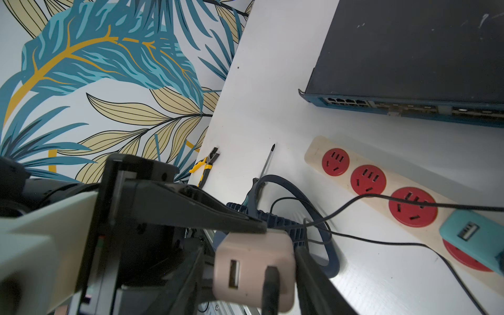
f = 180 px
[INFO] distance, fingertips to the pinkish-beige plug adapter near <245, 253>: 10 millimetres.
